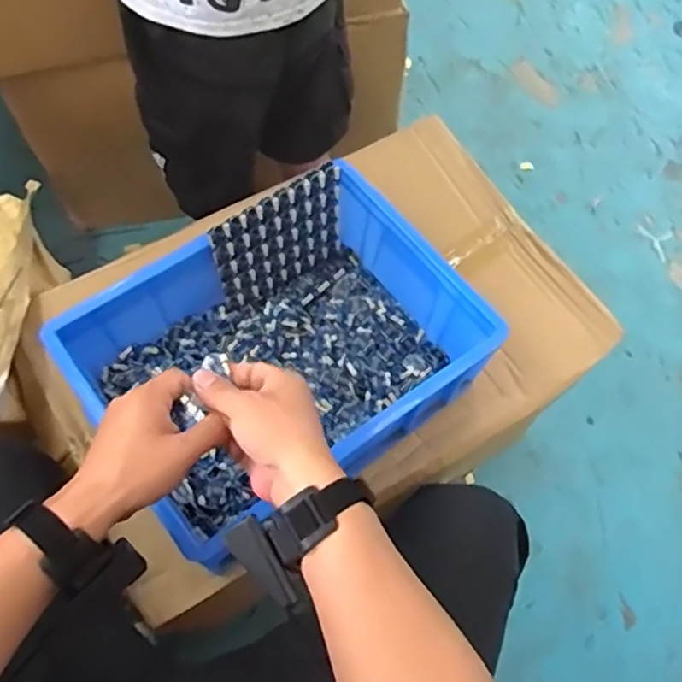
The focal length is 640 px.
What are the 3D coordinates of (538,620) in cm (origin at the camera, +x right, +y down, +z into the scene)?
(33.0, 46.7, 106.9)

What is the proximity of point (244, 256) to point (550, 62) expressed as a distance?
4.041ft

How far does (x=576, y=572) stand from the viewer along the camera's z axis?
1.099 m

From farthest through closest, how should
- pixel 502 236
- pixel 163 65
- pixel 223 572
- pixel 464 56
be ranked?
pixel 464 56, pixel 502 236, pixel 163 65, pixel 223 572

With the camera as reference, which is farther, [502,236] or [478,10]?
[478,10]

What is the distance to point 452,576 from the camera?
1.921ft

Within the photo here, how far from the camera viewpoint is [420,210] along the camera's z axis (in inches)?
36.18

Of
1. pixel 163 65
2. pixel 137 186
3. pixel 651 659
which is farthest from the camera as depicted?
pixel 137 186

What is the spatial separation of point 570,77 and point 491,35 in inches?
9.07

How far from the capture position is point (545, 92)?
1585mm

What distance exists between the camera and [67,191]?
126.1cm

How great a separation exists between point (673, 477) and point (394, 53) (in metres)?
0.904

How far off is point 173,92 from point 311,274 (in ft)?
0.982

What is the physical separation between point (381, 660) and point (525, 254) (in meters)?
0.627

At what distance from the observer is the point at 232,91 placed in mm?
831

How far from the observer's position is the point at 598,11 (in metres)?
1.689

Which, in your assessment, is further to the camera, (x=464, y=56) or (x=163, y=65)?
(x=464, y=56)

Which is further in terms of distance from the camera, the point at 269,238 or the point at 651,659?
the point at 651,659

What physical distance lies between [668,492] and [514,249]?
60.0 cm

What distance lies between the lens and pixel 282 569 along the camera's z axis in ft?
1.473

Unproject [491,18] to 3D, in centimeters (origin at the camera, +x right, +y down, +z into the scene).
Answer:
(39.2, -83.9, 166.7)

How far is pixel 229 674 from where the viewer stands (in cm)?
55.9

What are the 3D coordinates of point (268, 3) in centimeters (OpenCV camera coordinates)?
(-8.2, -38.4, 73.0)
